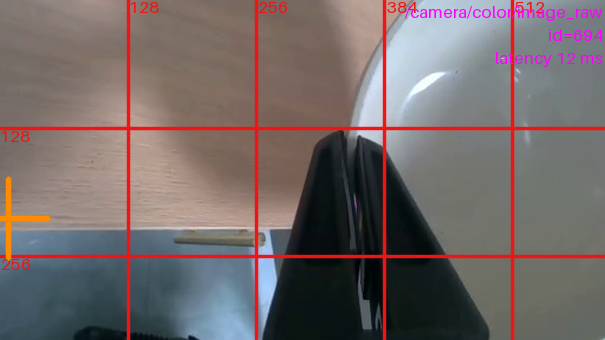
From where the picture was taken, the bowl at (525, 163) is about 16.5 centimeters away.
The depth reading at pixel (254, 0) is 17.5 centimeters.
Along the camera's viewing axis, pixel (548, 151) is 16.2 centimeters out.
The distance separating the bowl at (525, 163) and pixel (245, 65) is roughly 13.1 centimeters.
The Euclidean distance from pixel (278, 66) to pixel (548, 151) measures 12.7 centimeters.
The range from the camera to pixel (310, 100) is 18.9 centimeters.
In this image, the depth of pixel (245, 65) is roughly 16.7 centimeters.
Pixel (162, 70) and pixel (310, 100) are 7.2 centimeters apart.
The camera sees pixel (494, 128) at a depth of 16.5 centimeters.
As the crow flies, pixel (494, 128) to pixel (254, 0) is 12.2 centimeters.
